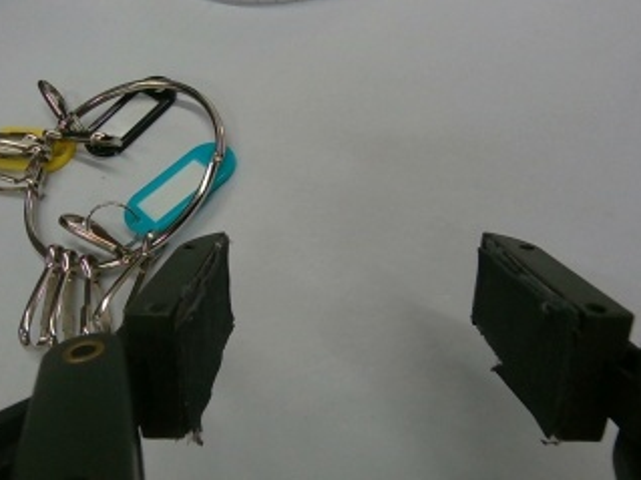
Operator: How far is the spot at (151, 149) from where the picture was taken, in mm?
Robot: The range from the camera to the spot at (151, 149) is 182mm.
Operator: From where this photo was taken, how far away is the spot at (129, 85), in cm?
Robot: The spot at (129, 85) appears at a camera distance of 19.5cm.
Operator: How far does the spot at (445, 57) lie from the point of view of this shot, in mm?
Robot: The spot at (445, 57) is at a depth of 179mm.
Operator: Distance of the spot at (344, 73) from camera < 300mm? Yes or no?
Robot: yes
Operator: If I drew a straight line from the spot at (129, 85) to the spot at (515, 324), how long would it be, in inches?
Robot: A straight line from the spot at (129, 85) to the spot at (515, 324) would be 7.4in long.
